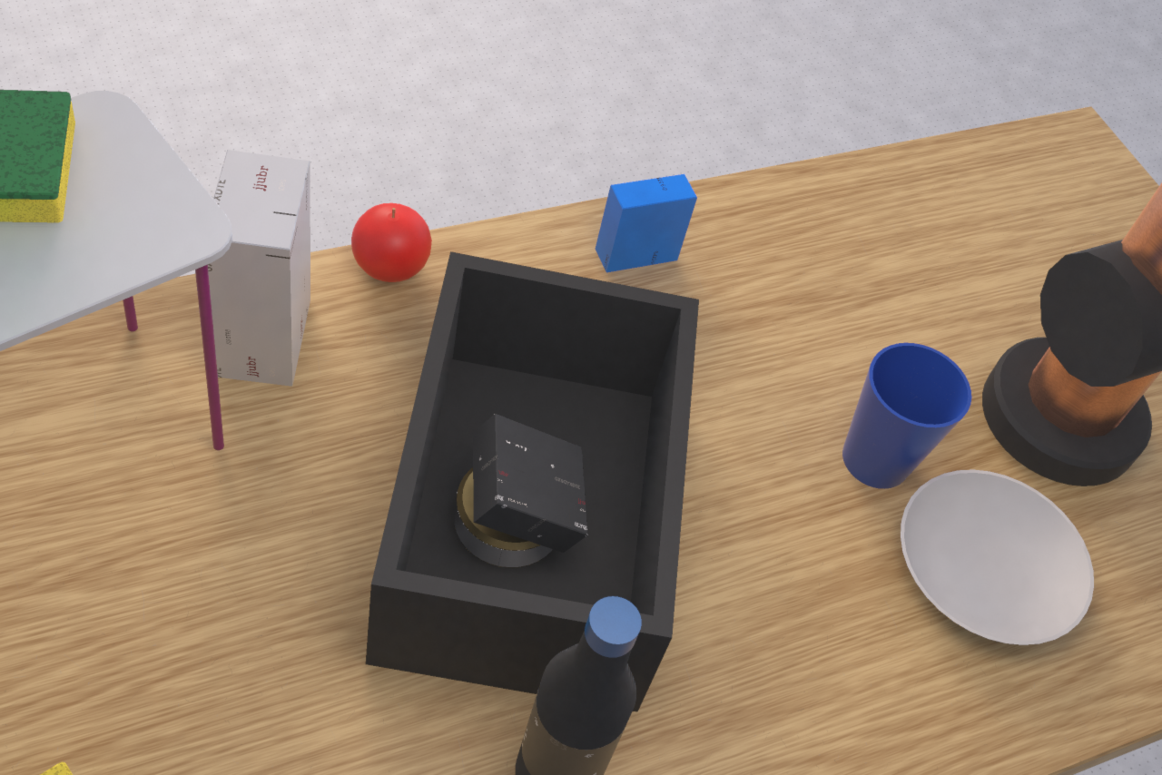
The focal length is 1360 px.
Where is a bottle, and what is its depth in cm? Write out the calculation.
Position in the image: (584, 697)
Opposite edges: (542, 677), (633, 706)
Span in the image = sqrt((633 - 542)**2 + (706 - 677)**2) = 96 px
Real span ~ 5.9 cm
Depth = focal length * real span / span in the image = 1360 * 5.9 / 96 = 83.6 cm
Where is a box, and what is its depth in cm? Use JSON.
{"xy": [262, 268], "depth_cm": 99.7}
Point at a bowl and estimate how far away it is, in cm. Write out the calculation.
Position in the image: (997, 557)
Opposite edges: (912, 495), (1081, 618)
Span in the image = sqrt((1081 - 912)**2 + (618 - 495)**2) = 209 px
Real span ~ 15.9 cm
Depth = focal length * real span / span in the image = 1360 * 15.9 / 209 = 103.5 cm
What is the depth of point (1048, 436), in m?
1.16
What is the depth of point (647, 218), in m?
1.20
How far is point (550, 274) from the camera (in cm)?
106.7
